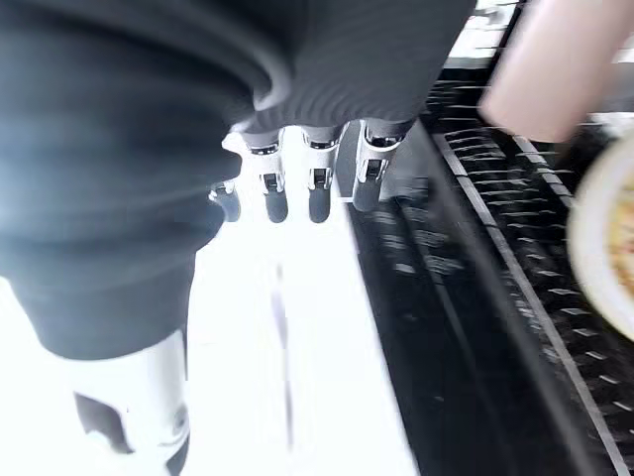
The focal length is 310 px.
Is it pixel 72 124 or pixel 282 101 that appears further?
pixel 282 101

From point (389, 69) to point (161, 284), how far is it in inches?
2.66

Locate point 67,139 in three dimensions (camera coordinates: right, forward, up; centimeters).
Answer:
(-3.2, 4.4, 1.6)

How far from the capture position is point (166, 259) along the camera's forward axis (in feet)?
0.20

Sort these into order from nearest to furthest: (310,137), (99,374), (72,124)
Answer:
(72,124), (99,374), (310,137)

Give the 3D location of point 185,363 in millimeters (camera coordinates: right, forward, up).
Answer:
(-30, 80, -27)

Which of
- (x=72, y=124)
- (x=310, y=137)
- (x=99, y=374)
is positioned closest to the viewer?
(x=72, y=124)

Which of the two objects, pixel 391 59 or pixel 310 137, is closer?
pixel 391 59

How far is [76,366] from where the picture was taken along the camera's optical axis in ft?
0.20

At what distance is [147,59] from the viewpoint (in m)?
0.04

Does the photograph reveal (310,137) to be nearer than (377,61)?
No

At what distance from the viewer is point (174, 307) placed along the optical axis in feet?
0.23

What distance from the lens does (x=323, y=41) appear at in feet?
0.20

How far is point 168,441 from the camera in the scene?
0.08 metres

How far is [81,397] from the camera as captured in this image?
67 millimetres

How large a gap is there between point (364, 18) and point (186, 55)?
3.6 centimetres

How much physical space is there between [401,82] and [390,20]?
0.048 ft

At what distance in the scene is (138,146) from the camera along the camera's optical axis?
0.156ft

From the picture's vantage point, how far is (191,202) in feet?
0.20

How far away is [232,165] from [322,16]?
3.2 cm

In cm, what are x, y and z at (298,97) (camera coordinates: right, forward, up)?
(-0.1, 7.5, 3.8)

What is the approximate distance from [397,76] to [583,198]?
37.1 cm
